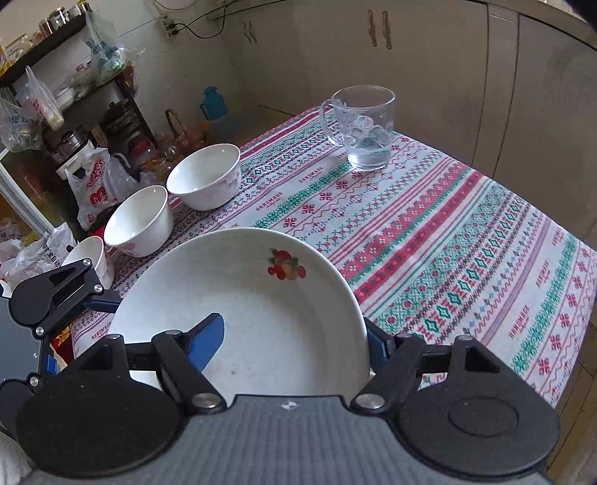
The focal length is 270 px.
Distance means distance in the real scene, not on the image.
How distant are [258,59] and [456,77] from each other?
113.3 centimetres

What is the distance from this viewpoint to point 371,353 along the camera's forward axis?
0.355 feet

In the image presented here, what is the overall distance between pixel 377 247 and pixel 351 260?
32 mm

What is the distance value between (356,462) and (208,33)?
1.950 meters

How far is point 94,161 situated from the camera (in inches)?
38.33

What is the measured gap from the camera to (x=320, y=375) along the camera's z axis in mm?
130

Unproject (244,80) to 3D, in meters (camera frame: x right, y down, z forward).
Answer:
(-0.288, -1.150, 1.537)

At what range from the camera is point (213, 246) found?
6.79 inches

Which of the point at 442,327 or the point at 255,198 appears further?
the point at 255,198

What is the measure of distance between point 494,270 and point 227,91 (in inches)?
74.38

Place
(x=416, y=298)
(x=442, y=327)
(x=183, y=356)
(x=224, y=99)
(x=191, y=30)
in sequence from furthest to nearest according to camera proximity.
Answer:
(x=224, y=99) > (x=191, y=30) > (x=416, y=298) > (x=442, y=327) > (x=183, y=356)

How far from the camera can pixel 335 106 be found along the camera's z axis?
0.957ft

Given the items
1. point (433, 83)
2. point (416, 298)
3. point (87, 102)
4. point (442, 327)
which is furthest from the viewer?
point (87, 102)

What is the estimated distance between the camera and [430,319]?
0.218 metres

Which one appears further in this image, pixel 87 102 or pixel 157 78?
pixel 157 78

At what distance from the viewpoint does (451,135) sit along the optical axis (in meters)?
0.742

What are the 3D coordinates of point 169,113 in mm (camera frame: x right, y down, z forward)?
(-712, -850, 1385)

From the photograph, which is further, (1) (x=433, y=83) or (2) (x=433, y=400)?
(1) (x=433, y=83)

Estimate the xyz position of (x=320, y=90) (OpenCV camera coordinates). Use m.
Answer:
(0.144, -0.762, 1.115)

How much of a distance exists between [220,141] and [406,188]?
1.504m

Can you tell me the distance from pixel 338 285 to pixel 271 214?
0.223m

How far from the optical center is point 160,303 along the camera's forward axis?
167 millimetres

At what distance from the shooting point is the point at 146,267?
34.3 centimetres
